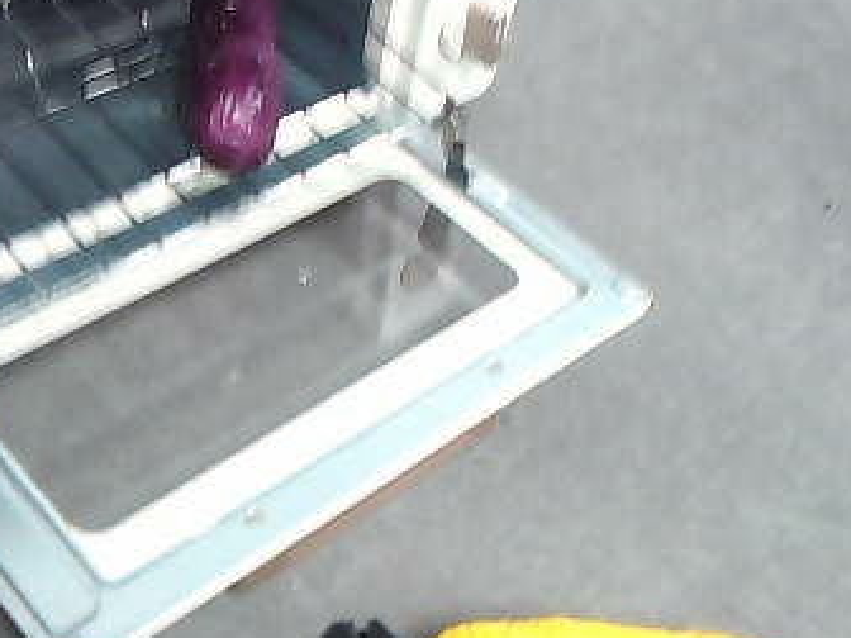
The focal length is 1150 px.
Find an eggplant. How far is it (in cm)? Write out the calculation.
Position in the image: (231, 122)
Edge pixels: (193, 50), (274, 50)
Apparent span = 274 - 193 = 81 px
Physical span: about 3.5 cm
Distance = focal length * physical span / apparent span = 1150 * 3.5 / 81 = 49.7 cm
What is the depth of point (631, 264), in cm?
56.8
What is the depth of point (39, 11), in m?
0.585
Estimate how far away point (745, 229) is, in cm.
59.4
